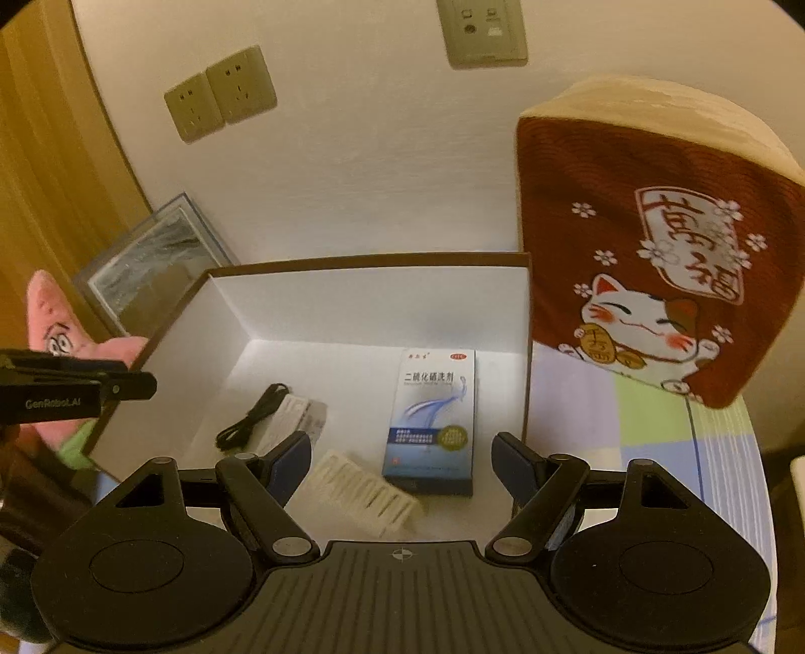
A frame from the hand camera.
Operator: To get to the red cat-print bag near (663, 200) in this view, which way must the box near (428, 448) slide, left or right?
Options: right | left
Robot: right
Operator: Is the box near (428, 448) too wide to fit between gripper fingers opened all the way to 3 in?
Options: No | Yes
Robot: No
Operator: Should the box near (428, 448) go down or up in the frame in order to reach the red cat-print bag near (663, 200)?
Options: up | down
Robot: up
